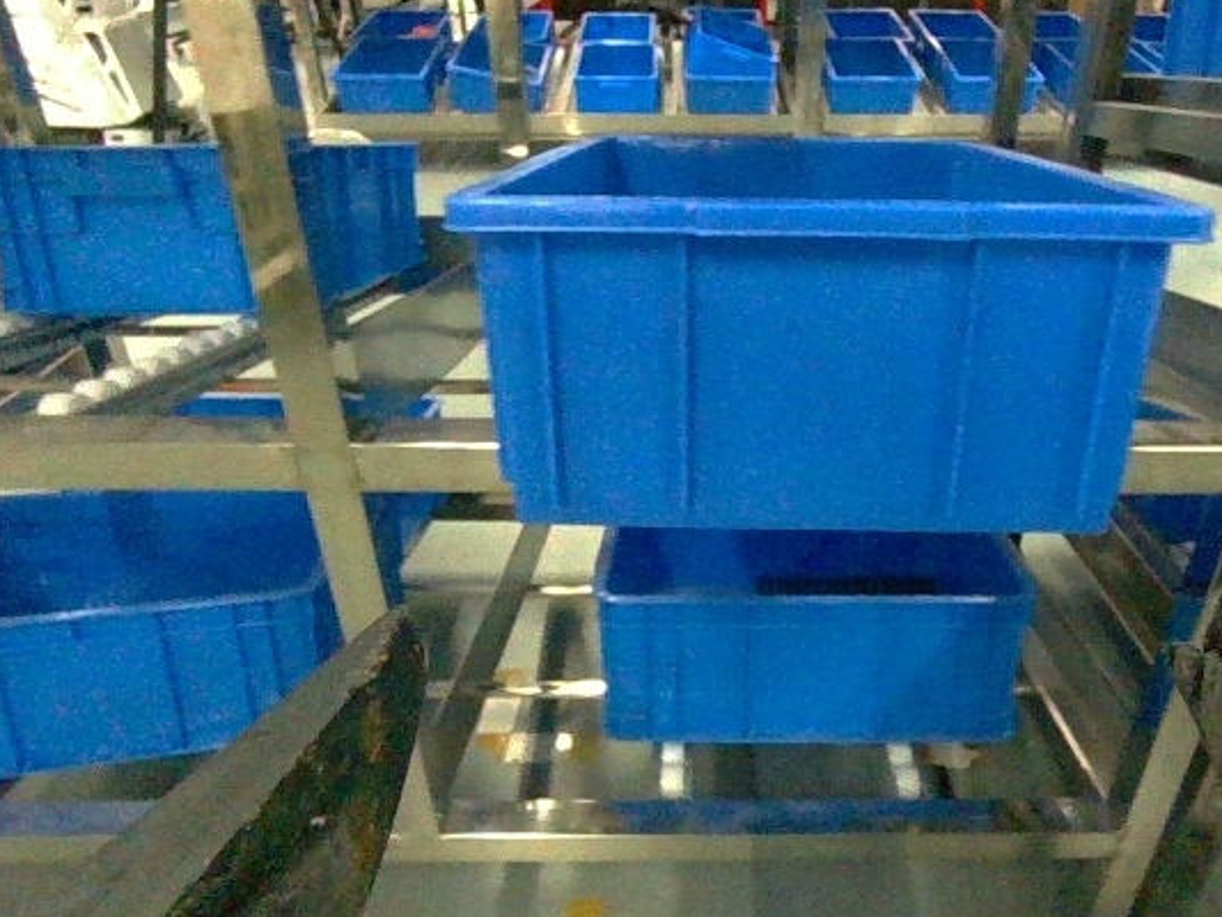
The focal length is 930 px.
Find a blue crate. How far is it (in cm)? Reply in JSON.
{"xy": [700, 301], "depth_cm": 43.2}
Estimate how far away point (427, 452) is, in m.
0.61
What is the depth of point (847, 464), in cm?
46.8
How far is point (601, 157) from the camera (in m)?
0.79
